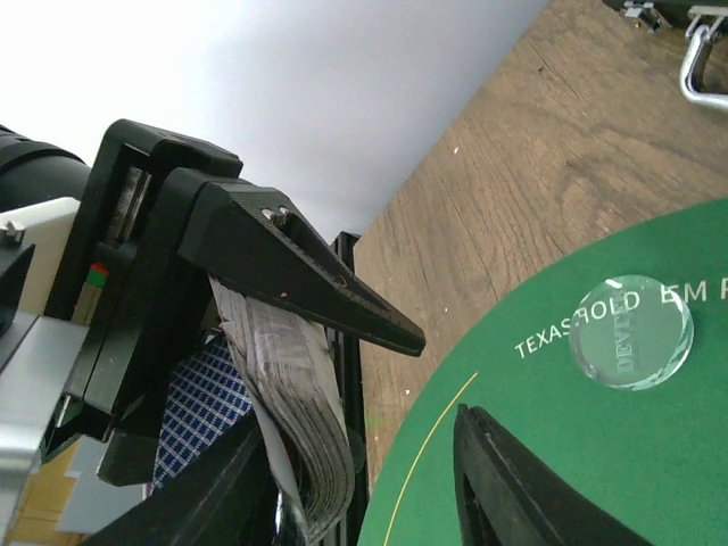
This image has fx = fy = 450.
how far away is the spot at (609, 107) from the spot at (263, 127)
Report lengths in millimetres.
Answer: The estimated distance from the spot at (609, 107) to the spot at (263, 127) is 411 mm.
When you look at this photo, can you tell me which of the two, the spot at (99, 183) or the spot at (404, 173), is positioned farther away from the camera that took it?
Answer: As for the spot at (99, 183) and the spot at (404, 173), the farther away is the spot at (404, 173).
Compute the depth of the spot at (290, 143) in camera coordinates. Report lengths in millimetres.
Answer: The z-distance from the camera to the spot at (290, 143) is 597 mm.
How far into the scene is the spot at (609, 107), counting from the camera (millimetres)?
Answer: Looking through the camera, the spot at (609, 107) is about 312 mm away.
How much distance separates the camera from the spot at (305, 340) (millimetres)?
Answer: The spot at (305, 340) appears at a camera distance of 107 mm.
